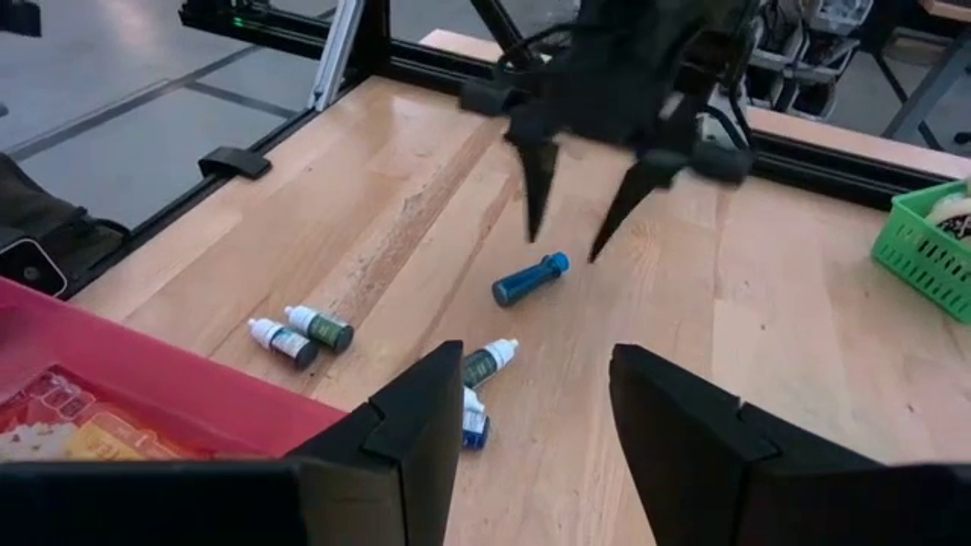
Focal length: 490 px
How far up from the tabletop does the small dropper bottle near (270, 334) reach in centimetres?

1.8 centimetres.

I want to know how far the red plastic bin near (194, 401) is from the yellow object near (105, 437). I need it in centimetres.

3.8 centimetres.

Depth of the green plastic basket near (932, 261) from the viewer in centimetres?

39.4 centimetres.

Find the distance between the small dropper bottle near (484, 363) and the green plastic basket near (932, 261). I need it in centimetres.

37.9 centimetres.

